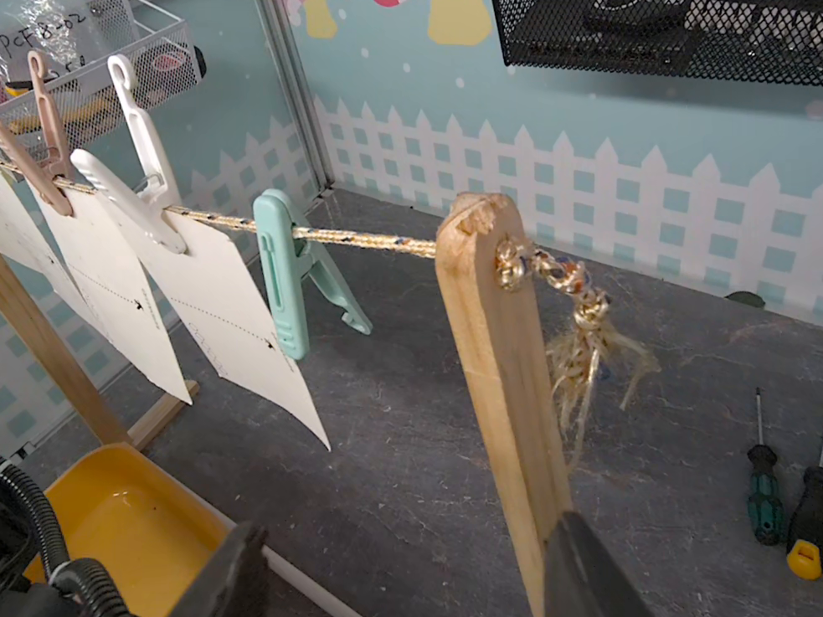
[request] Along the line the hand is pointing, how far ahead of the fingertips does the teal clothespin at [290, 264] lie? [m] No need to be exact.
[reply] Something like 0.11 metres.
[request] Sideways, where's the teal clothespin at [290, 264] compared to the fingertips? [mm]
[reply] Best guess: 38 millimetres left.
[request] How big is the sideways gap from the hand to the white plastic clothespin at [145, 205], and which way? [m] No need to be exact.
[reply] I'd say 0.11 metres left.
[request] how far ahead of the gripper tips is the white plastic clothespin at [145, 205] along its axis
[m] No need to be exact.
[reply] 0.15 metres ahead.
